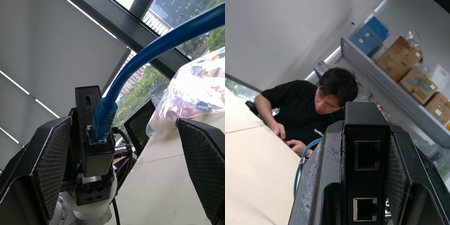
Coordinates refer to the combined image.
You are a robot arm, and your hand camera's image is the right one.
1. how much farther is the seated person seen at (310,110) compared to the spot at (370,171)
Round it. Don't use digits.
Ninety-four centimetres
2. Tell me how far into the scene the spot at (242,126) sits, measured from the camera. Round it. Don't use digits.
Fifty-four centimetres
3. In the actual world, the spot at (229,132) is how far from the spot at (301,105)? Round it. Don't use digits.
Fifty-eight centimetres
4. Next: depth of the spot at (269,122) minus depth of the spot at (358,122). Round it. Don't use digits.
Eighty-four centimetres
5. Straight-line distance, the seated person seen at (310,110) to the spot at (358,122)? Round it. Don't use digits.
Ninety-five centimetres
